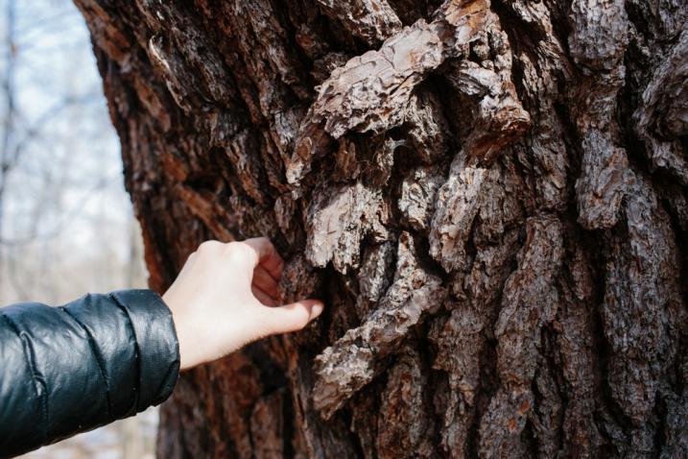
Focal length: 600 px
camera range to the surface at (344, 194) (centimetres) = 68.1
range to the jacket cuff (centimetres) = 60.2
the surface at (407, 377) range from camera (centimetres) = 67.9
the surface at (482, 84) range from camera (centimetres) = 63.2
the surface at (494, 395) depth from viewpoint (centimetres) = 65.5
